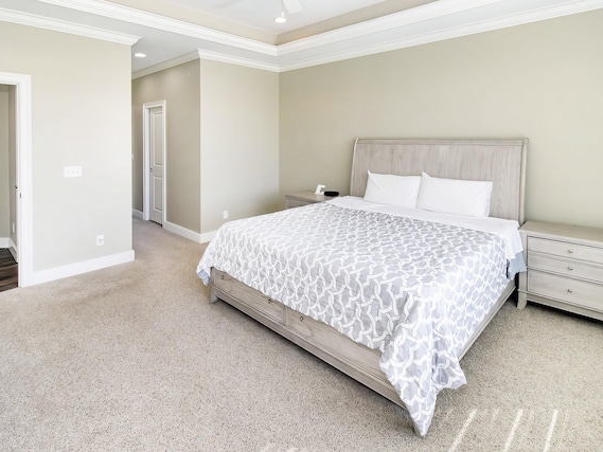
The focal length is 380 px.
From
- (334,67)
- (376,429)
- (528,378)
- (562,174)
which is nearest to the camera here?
(376,429)

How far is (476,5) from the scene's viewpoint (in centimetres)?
333

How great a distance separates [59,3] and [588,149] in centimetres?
478

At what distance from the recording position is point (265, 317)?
283 centimetres

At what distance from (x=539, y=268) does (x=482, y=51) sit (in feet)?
7.29

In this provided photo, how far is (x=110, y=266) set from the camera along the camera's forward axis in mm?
4441

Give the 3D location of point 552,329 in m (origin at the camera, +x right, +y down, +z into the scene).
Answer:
(1.99, 0.82, 2.99)

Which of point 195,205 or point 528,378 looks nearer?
point 528,378

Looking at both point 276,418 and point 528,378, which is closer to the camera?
point 276,418

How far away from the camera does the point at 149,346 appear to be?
2.71 metres

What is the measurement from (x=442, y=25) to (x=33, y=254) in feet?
15.7

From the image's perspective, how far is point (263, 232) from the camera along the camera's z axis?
9.80 feet

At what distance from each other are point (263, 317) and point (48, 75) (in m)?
3.22

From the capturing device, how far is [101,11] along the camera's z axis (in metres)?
3.47

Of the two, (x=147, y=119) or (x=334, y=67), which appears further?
(x=147, y=119)

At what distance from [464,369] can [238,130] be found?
4.42 meters

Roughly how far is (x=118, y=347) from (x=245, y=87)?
416 cm

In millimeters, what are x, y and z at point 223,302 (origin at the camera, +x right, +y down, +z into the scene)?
(-723, 703, 3456)

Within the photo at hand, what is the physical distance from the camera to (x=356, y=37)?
4301 mm

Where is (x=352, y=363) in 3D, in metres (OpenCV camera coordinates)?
(0.30, 0.82, 2.23)

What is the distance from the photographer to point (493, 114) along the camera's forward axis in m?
3.82

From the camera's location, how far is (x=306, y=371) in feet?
8.00

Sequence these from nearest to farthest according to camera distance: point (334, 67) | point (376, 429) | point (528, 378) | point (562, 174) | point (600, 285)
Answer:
point (376, 429), point (528, 378), point (600, 285), point (562, 174), point (334, 67)
